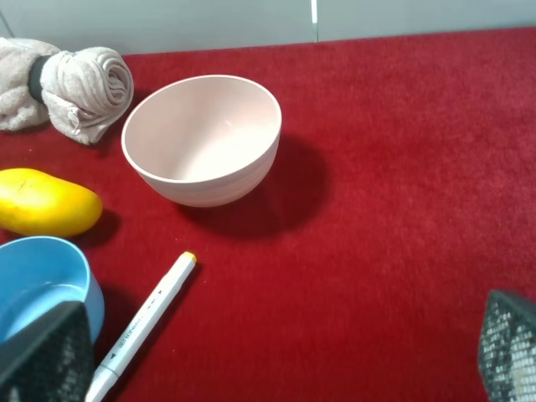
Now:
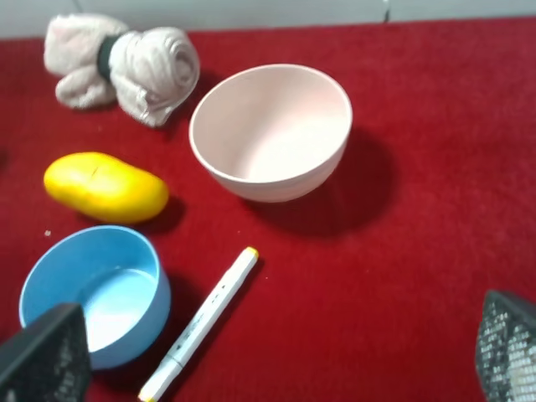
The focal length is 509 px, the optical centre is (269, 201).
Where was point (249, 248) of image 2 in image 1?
[186, 252]
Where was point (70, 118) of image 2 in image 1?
[1, 140]
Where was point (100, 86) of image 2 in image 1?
[32, 107]
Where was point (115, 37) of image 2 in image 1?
[47, 57]
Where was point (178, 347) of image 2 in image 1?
[113, 355]
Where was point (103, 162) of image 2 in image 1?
[32, 176]
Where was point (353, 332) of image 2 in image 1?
[292, 326]
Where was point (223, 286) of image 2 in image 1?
[159, 292]
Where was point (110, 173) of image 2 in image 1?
[38, 185]
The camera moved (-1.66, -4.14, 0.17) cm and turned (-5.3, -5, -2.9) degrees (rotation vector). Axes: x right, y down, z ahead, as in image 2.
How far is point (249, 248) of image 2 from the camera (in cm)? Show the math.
Same point in image 1: (186, 252)
Lens distortion: small
Without the rotation = (186, 252) rotated by (5.3, 5, 2.9) degrees = (230, 201)
Shift in y = 201 - 248 = -47 px
Pixels from centre = 201 - 201 = 0 px
Depth = (focal length * move down - pixels from centre * move ahead) / shift = (509 * (-4.14) - 0 * 0.17) / (-47) = (-2107.26 - 0) / (-47) = -2107.26 / (-47) = 44.8 cm
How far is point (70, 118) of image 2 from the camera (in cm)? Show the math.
Same point in image 1: (1, 140)
Lens distortion: small
Without the rotation = (1, 140) rotated by (5.3, 5, 2.9) degrees = (56, 83)
Shift in y = 83 - 118 = -35 px
Pixels from centre = 83 - 201 = -118 px
Depth = (focal length * move down - pixels from centre * move ahead) / shift = (509 * (-4.14) - (-118) * 0.17) / (-35) = (-2107.26 - (-20.06)) / (-35) = -2087.2 / (-35) = 59.6 cm
